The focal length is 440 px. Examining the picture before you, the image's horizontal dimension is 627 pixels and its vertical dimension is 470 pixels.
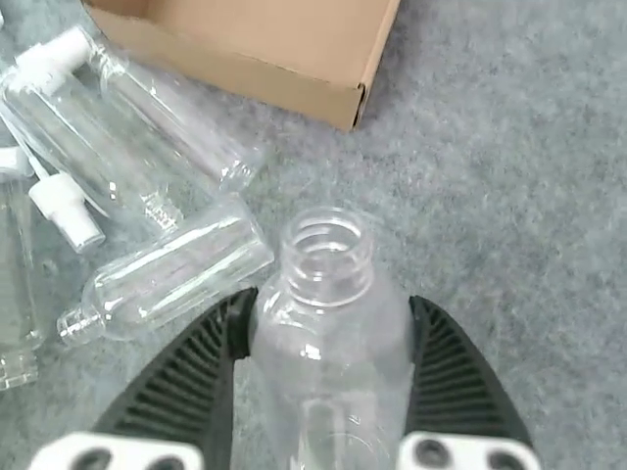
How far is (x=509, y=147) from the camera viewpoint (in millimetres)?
267

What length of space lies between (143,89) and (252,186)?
93 mm

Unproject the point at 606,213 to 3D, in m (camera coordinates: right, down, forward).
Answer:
(0.173, -0.011, 0.258)

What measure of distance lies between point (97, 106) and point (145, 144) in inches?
1.55

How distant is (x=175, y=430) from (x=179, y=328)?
0.18 m

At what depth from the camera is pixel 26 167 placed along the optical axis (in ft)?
0.90

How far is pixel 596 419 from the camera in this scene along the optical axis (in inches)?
9.50

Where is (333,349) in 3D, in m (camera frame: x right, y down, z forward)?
(0.006, 0.030, 0.115)

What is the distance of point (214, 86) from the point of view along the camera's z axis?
0.910 ft

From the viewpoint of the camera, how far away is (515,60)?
11.00 inches

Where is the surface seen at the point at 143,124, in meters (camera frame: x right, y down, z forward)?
(-0.102, -0.066, 0.273)

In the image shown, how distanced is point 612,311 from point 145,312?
26.5 centimetres

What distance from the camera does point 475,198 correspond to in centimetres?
26.3

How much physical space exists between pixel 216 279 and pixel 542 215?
0.19 m

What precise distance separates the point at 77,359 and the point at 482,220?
0.25 meters

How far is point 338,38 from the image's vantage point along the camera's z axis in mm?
279

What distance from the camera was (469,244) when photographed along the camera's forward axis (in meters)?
0.26

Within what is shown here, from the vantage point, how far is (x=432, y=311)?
0.12m
